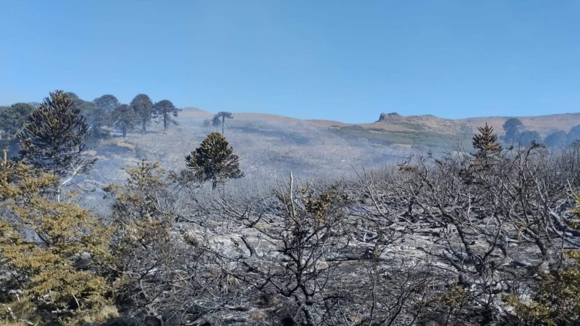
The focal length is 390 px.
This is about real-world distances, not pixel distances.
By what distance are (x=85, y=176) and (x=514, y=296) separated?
41613mm

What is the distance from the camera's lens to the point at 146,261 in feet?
30.3

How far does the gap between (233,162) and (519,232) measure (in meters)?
20.6

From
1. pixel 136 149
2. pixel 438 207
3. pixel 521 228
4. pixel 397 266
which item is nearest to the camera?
pixel 521 228

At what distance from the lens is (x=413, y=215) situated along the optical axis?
12281 mm

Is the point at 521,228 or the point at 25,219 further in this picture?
the point at 25,219

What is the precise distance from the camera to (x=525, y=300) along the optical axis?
6637mm

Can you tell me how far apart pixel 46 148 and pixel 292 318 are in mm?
21693

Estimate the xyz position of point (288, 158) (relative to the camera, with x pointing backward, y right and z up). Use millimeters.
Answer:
(-58406, -213, 725)

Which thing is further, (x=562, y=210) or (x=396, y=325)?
(x=562, y=210)

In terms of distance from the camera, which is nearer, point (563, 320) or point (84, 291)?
point (563, 320)

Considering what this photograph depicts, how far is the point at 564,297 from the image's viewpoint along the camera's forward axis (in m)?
4.38

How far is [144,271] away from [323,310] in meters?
4.50

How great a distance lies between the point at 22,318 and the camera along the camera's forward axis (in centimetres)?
909

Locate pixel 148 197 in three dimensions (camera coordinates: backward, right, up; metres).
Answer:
(-13.20, -4.81, -1.19)

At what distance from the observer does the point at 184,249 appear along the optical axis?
343 inches

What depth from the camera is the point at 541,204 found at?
11.0 metres

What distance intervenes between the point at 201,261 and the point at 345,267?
162 inches

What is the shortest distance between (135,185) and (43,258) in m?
6.67

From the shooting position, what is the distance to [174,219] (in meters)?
13.4

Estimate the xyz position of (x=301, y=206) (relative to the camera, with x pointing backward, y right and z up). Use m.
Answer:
(-8.92, 0.25, -1.01)

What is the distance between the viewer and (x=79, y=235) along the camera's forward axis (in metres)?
9.00

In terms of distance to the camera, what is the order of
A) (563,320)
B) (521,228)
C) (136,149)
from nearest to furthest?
(563,320)
(521,228)
(136,149)
